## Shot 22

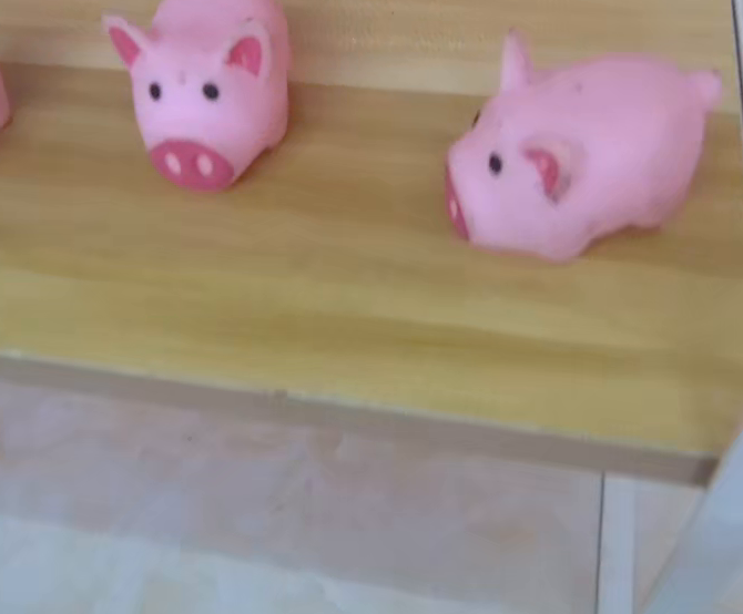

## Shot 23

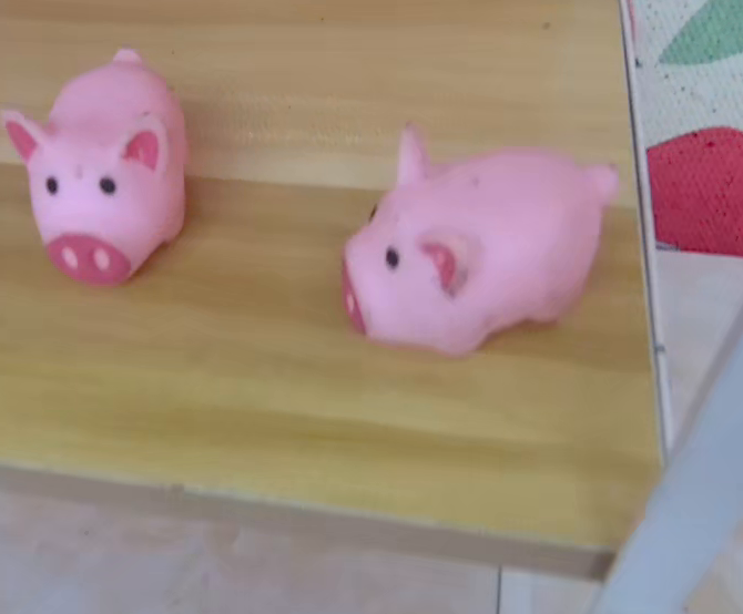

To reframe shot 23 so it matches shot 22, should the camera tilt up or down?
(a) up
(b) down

(b)

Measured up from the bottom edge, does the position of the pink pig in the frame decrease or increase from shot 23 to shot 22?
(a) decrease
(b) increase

(b)

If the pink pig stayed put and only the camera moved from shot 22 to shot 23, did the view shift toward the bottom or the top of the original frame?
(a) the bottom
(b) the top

(b)

